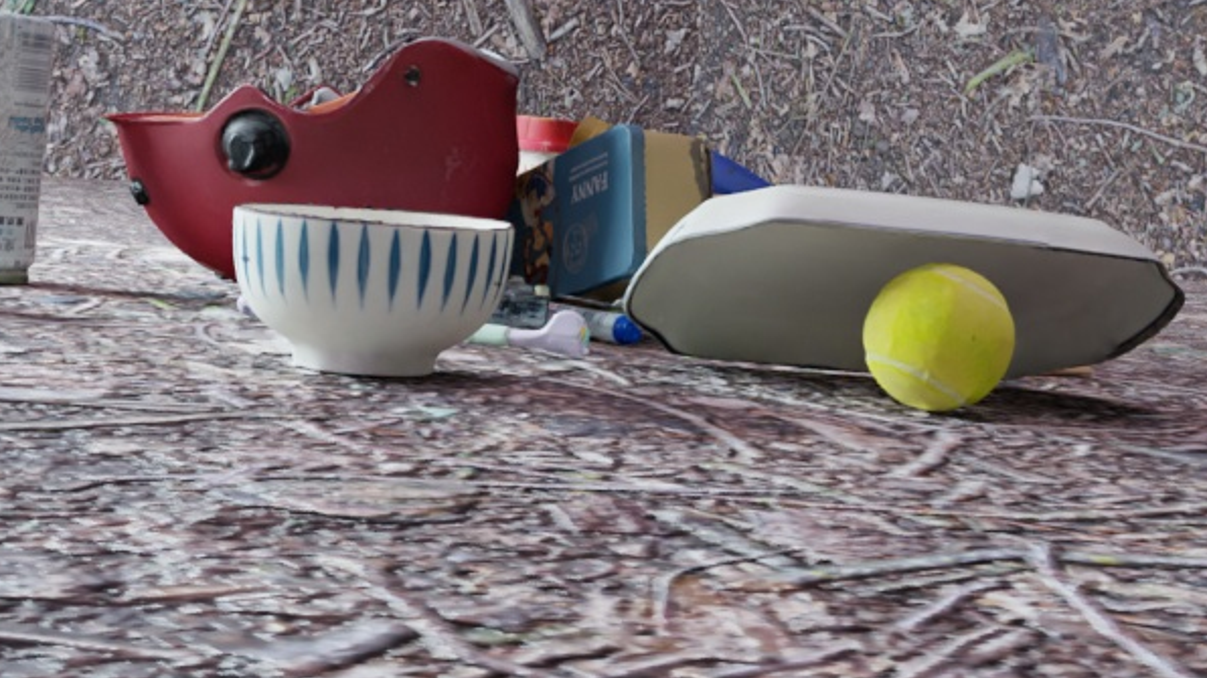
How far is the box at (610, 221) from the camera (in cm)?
106.2
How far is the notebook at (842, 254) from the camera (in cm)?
105.8
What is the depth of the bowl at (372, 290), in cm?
77.6
